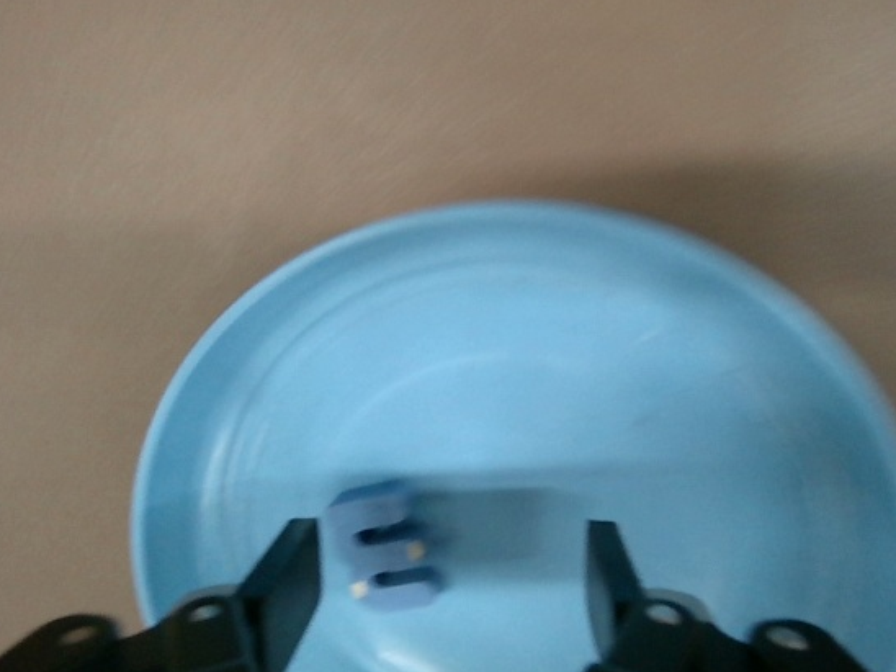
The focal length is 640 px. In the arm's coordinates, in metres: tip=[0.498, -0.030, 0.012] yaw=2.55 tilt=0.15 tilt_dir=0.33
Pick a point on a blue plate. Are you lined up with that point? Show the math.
Blue plate: pixel (556, 365)
Spot straight below the gripper: (460, 536)
Error right in the image ≈ 0.027 m
Error up in the image ≈ 0.051 m
Image right, in the arm's axes = (cos(yaw), sin(yaw)) = (cos(2.55), sin(2.55)) = (-0.830, 0.558)
Image up, in the arm's axes = (-sin(yaw), cos(yaw)) = (-0.558, -0.830)
Move = error right · image right + error up · image up = 0.027 · (-0.830, 0.558) + 0.051 · (-0.558, -0.830) = (-0.051, -0.027) m
New position = tip + move = (0.498, -0.030) + (-0.051, -0.027) = (0.447, -0.057) m
Distance to move = √((-0.051)² + (-0.027)²) = 0.058 m
Lined up (within 0.02 m)? 0.058 ≥ 0.02, so no
